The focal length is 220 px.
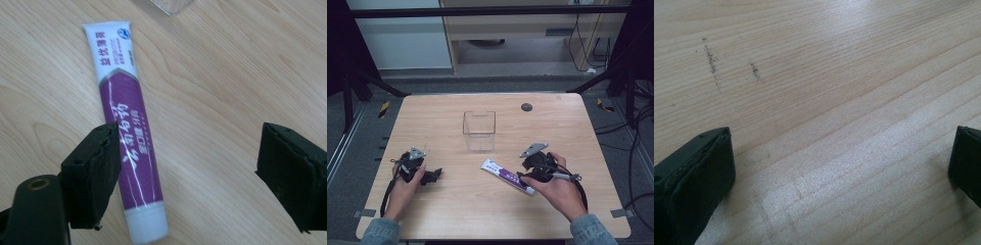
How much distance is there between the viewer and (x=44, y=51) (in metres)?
0.21

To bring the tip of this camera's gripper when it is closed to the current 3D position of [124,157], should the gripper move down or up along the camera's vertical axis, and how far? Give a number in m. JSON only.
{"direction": "down", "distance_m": 0.019}

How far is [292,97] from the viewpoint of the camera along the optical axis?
0.748 feet

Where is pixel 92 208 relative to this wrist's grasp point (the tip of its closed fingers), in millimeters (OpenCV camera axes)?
(-34, 20, -43)

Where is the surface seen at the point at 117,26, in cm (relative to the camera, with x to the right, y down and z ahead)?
(-4.3, -9.2, 21.2)

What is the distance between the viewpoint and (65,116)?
19.0 centimetres

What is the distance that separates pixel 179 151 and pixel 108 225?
0.08 m

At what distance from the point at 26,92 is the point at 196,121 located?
0.493 feet

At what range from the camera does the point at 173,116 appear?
0.20 meters

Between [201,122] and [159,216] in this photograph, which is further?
[201,122]

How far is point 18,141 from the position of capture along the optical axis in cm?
17.9

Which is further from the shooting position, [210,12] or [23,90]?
[210,12]

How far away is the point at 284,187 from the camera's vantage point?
0.08 meters

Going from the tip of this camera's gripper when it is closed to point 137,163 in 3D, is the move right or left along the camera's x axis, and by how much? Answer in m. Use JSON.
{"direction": "left", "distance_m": 0.031}

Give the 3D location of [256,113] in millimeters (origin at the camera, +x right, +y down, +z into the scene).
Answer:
(92, -9, 216)

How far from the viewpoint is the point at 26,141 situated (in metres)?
0.18

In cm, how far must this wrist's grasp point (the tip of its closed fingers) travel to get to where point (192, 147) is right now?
8.8

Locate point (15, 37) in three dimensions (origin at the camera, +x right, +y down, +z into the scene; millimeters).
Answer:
(-135, -78, 206)

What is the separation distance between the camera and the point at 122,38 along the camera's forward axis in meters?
0.21

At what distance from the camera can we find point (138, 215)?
0.16 metres

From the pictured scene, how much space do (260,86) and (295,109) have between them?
4.4 centimetres

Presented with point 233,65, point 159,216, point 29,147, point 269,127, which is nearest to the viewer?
point 269,127

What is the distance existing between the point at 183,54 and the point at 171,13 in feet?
0.16

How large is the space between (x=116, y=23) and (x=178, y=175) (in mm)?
154

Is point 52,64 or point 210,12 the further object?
point 210,12

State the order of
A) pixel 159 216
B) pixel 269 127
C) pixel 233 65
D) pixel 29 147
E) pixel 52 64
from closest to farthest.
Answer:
pixel 269 127, pixel 159 216, pixel 29 147, pixel 52 64, pixel 233 65

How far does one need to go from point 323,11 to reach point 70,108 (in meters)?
0.32
